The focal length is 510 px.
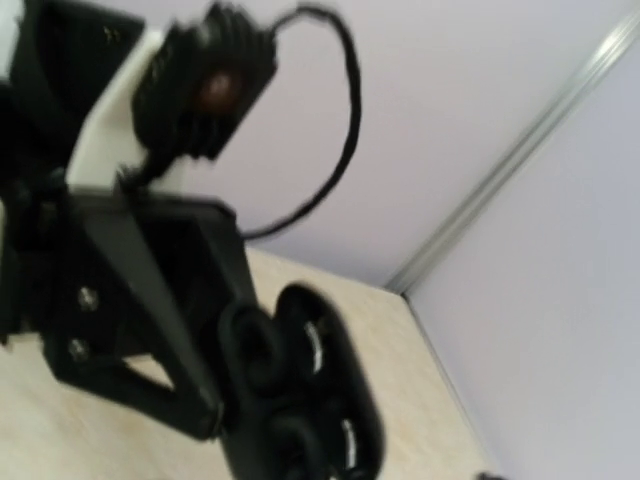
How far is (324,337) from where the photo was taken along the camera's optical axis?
148 mm

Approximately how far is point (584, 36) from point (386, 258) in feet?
1.728

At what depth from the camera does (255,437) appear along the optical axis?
5.32 inches

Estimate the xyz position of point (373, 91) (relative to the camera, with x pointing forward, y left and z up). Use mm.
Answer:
(709, -83, 212)

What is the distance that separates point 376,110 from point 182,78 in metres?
0.614

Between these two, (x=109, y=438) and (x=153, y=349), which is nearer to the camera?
(x=153, y=349)

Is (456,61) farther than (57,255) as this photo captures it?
Yes

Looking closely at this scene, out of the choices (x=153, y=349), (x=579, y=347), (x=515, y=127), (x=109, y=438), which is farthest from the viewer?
(x=515, y=127)

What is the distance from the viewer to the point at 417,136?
2.586 feet

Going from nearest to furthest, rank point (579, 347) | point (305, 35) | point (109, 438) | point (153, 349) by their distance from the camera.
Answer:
point (153, 349) → point (109, 438) → point (305, 35) → point (579, 347)

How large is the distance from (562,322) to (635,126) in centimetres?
32.7

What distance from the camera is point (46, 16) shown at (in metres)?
0.201

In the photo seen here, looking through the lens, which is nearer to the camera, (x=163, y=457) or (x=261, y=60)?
(x=261, y=60)

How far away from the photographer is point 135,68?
165mm

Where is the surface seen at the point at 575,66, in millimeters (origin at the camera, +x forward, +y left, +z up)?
(780, -439, 293)

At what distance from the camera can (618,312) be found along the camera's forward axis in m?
0.661

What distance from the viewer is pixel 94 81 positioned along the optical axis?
21.7 cm

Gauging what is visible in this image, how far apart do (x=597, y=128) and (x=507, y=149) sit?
16.1 centimetres

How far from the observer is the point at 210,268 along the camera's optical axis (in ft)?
0.609

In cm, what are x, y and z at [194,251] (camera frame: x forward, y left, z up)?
(19.2, 4.6, -0.4)

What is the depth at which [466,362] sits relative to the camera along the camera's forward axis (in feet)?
2.784

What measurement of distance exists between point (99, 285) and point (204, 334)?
39 millimetres

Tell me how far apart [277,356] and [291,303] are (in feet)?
0.062
